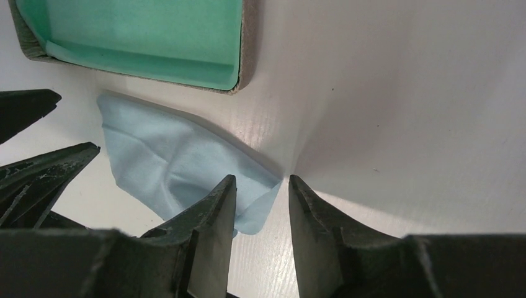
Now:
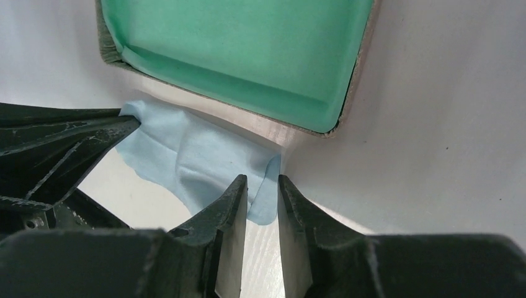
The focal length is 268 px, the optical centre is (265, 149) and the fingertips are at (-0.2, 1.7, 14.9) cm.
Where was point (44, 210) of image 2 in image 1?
out of view
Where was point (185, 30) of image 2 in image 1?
[102, 18]
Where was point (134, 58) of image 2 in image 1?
[58, 50]
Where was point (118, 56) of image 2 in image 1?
[43, 51]
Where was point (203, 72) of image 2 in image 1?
[125, 56]
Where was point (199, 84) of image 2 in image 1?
[121, 65]
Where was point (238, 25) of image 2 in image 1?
[148, 5]
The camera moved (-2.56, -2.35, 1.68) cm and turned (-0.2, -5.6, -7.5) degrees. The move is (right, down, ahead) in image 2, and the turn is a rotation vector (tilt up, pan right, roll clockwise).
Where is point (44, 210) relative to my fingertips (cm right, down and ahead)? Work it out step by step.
In image 1: out of view, so can't triangulate
Estimated depth ≈ 17.8 cm
Right of the camera ≈ -14.9 cm
Down from the camera ≈ 4.1 cm
From the fingertips = (right, down, depth) - fingertips = (-14.9, 4.1, 17.8) - (-0.2, 1.7, 14.9) = (-14.7, 2.4, 2.9) cm
Would the fingertips close on that exact spot? no
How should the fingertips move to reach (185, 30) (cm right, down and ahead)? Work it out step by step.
In image 1: (102, 18)
Lens distortion: small
With the camera's turn undone = (102, 18) rotated by (0.2, 5.6, 7.5) degrees = (153, 6)
Disparity in x = 153 - 185 = -32 px
Pixels from centre = 153 - 265 = -112 px
Depth = (focal length * move right - pixels from centre * move ahead) / disparity = (268 * (-2.56) - (-112) * 1.68) / (-32) = (-686.08 - (-188.16)) / (-32) = -497.92 / (-32) = 15.6 cm
Right of the camera = (x - centre x) * depth / focal length = (185 - 265) * 15.6 / 268 = -4.7 cm
Down from the camera = (y - centre y) * depth / focal length = (30 - 149) * 15.6 / 268 = -6.9 cm
From the fingertips = (right, down, depth) - fingertips = (-4.7, -6.9, 15.6) - (-0.2, 1.7, 14.9) = (-4.5, -8.6, 0.7) cm
Would the fingertips close on that exact spot? no
